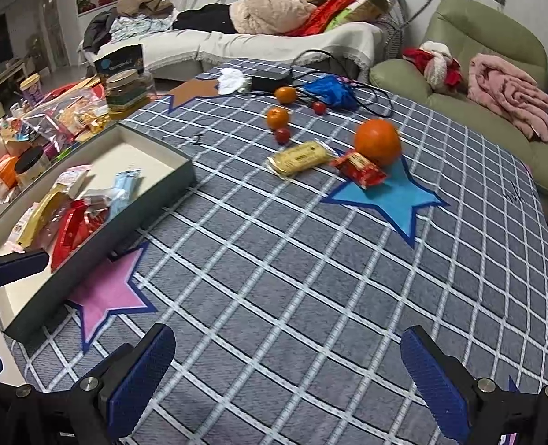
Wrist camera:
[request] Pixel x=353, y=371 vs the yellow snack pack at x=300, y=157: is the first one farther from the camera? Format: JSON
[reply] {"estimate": false}
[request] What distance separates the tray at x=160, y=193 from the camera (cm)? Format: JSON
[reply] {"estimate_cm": 28.0}
